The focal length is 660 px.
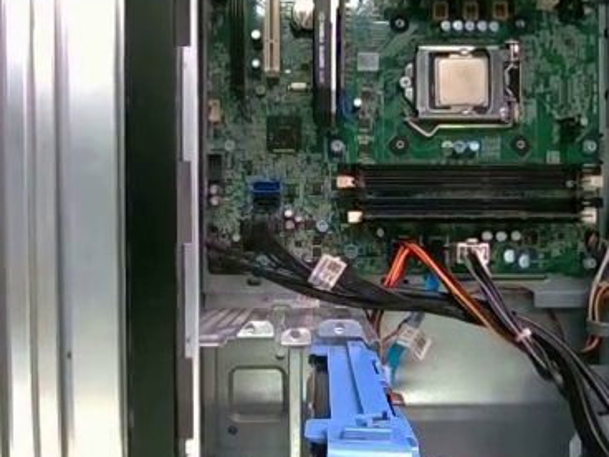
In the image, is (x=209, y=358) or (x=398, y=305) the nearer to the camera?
(x=398, y=305)

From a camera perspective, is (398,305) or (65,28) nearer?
(398,305)

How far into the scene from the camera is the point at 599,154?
1.346ft

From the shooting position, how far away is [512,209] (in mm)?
396

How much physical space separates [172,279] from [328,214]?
0.171 metres

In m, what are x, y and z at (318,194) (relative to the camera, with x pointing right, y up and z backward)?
(0.009, 0.021, -0.404)

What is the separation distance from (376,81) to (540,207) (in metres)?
0.127

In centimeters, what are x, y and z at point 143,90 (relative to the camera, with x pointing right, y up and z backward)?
(-6.1, 5.2, -24.9)

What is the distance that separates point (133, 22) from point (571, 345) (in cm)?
32.5

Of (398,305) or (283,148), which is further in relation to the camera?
(283,148)

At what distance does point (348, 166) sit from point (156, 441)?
20.1 cm

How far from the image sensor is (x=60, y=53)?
1.407 ft

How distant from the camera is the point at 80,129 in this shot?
16.85 inches

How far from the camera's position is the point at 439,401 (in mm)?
420

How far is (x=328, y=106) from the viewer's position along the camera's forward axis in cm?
33.8

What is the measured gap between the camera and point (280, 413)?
0.418m

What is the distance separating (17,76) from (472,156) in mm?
295

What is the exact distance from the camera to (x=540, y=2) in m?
0.400

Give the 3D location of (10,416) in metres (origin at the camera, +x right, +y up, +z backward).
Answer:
(-0.192, -0.123, -0.426)

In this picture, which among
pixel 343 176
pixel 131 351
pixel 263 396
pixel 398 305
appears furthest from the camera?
pixel 263 396

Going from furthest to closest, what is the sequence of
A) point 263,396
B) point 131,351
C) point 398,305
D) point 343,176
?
point 263,396 → point 343,176 → point 398,305 → point 131,351

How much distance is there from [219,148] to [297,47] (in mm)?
78

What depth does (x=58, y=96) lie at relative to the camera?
42.8cm
